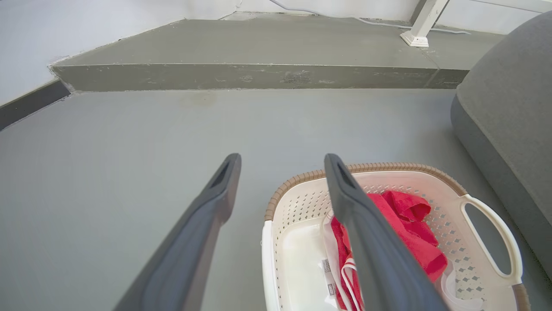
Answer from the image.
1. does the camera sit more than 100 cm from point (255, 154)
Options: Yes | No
No
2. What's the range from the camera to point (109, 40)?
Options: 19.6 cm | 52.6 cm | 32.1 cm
52.6 cm
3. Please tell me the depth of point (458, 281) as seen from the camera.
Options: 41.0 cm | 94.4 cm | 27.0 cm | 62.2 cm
27.0 cm
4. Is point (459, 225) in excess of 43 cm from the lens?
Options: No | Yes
No
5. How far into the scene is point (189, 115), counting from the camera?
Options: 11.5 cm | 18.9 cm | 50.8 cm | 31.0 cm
50.8 cm
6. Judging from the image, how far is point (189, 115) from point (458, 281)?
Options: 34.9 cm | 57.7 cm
57.7 cm
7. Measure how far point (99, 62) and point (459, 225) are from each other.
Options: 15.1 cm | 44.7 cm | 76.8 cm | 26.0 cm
76.8 cm
